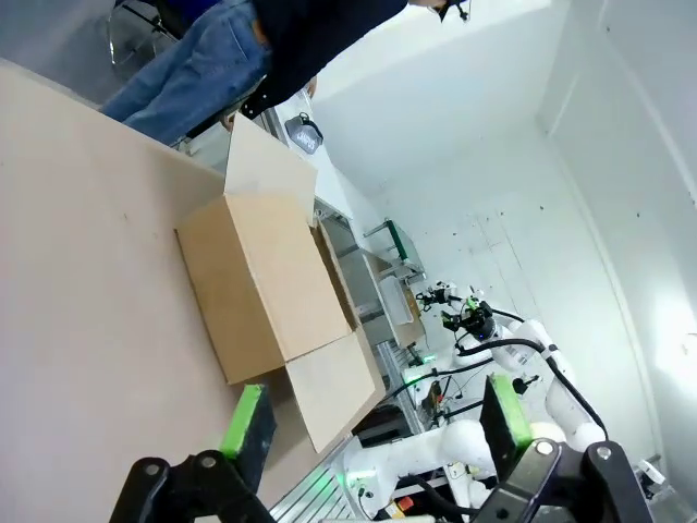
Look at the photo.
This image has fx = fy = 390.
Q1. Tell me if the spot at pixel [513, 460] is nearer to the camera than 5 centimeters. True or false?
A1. False

